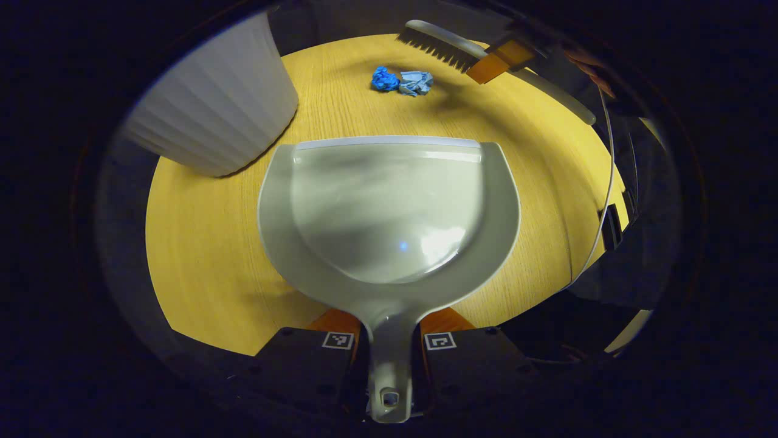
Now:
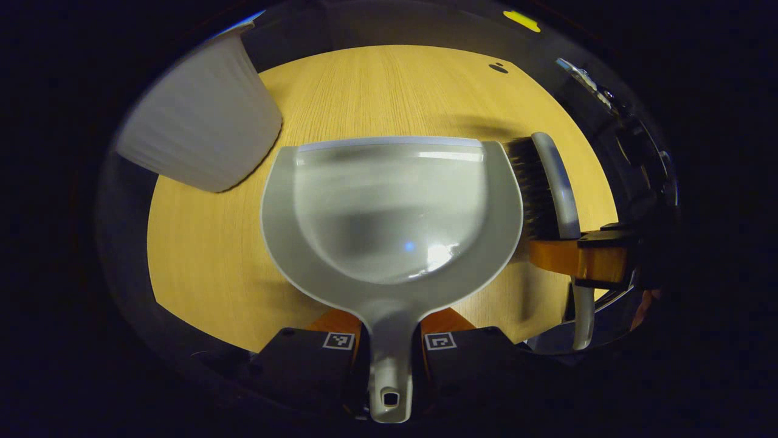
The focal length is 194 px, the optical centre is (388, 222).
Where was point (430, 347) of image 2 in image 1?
on the gripper
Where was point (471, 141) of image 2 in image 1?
moved
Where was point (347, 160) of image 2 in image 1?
moved
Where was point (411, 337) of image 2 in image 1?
on the gripper
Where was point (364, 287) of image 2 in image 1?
moved
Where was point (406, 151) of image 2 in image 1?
moved
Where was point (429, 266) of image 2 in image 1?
moved
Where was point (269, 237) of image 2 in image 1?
moved
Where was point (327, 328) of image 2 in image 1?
on the gripper
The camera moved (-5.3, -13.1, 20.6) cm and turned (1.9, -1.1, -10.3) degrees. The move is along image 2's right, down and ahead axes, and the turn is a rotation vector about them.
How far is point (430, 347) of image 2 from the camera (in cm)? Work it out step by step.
Same point in image 1: it moves with the camera, so can't triangulate
Estimated depth: about 6.5 cm
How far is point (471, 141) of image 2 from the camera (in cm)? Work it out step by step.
Same point in image 1: it moved, so can't triangulate
Estimated depth: about 13.4 cm
